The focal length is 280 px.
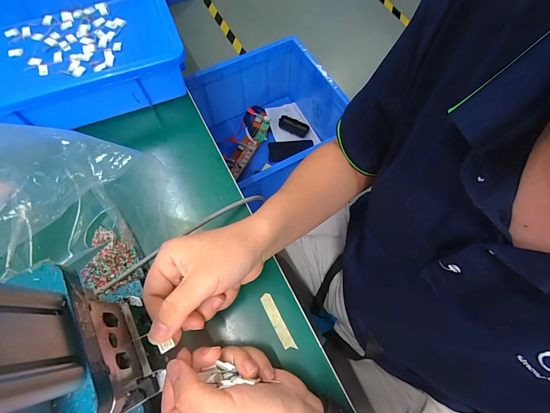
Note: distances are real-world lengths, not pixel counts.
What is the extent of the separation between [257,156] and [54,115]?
2.136 ft

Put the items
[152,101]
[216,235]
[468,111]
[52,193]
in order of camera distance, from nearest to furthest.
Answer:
[468,111] → [216,235] → [52,193] → [152,101]

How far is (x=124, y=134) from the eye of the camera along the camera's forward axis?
410 millimetres

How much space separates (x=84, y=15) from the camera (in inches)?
18.99

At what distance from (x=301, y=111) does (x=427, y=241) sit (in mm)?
898

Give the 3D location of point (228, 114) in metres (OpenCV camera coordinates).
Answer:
(-0.170, -0.333, 1.029)

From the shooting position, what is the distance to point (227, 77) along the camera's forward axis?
2.948 ft

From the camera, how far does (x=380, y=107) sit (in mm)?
292

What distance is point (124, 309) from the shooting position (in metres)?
0.24

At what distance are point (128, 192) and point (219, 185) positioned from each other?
0.12 metres

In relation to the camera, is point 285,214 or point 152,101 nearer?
point 285,214

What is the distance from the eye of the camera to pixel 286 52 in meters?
0.95

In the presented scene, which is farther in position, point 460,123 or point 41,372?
point 460,123

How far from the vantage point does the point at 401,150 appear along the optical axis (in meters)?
0.28

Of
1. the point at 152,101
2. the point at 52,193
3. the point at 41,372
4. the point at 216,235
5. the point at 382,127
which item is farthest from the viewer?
the point at 152,101

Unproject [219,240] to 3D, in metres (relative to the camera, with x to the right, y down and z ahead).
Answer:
(-0.050, 0.030, 0.253)

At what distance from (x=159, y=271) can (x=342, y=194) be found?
24.5 centimetres

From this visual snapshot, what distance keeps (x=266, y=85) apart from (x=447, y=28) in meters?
0.88

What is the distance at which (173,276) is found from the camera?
248 mm

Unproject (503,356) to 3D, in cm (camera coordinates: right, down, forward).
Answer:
(16.3, 10.7, 20.2)

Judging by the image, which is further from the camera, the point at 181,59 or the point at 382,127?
the point at 181,59

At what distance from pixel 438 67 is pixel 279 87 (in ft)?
2.99

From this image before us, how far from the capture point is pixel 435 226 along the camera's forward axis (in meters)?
0.25
